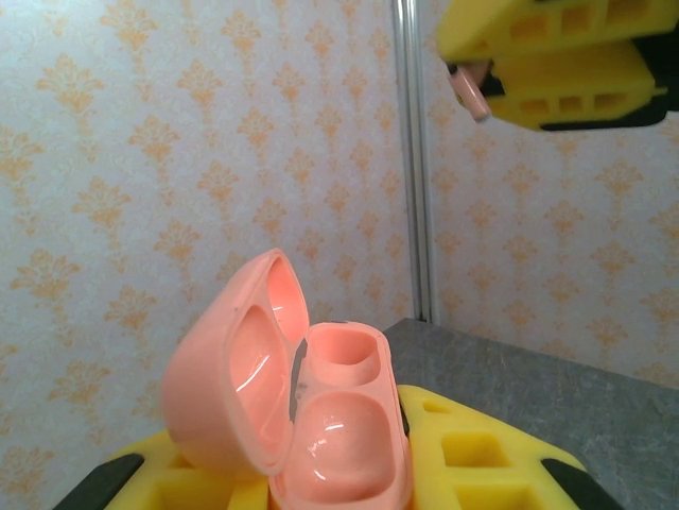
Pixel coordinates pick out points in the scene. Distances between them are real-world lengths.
Q1. Length of the straight line joining the spot at pixel (344, 453) and the spot at pixel (619, 309)? Roughly is fine. Don't use digits.
A1. seven hundred thirty-four millimetres

Q2. Length of the straight line joining the spot at pixel (83, 380) and the spot at pixel (257, 216)? Roughly is fine. Don't use digits.
A2. two hundred ninety-two millimetres

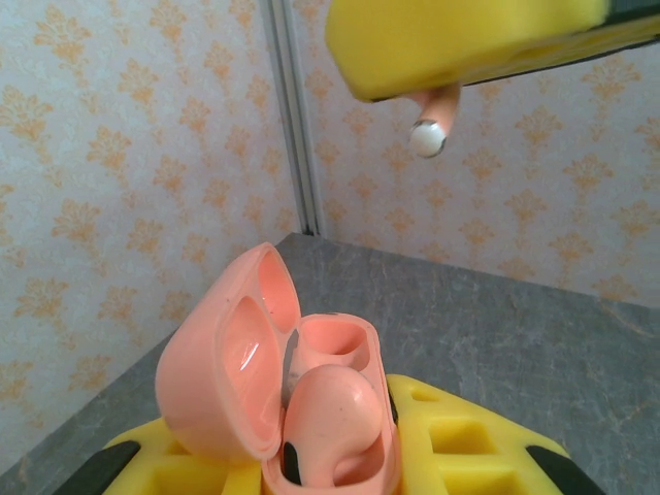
Q3. Length of the straight line joining the spot at pixel (613, 297) and the spot at pixel (248, 80)? Roughly is fine. Don't use digits.
A3. six hundred seventy-four millimetres

Q4. Length of the straight line joining the spot at pixel (650, 168) and the spot at pixel (443, 83)? Roughly is fine. Don't use digits.
A4. six hundred four millimetres

